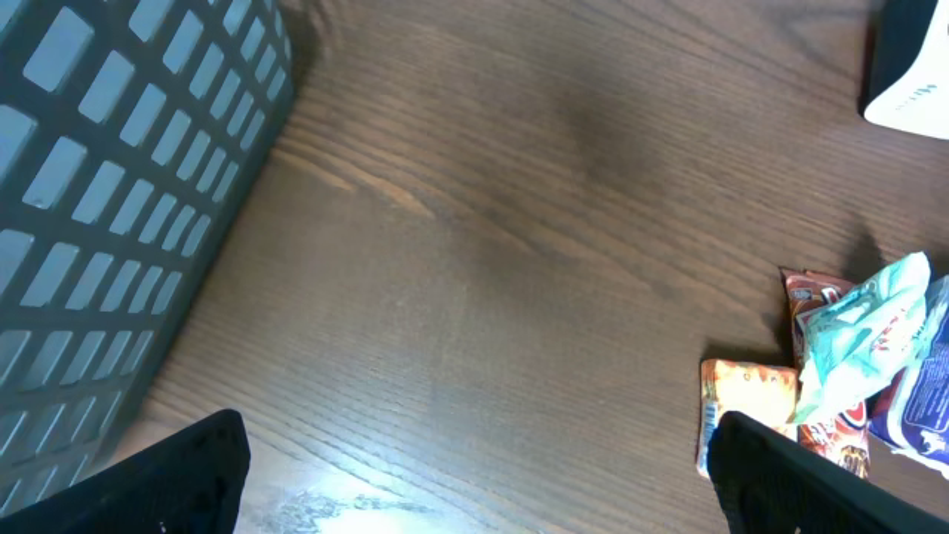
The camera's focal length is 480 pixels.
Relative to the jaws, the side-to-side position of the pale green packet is 23.3 centimetres to the right.
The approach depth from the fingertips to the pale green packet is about 17.2 centimetres.
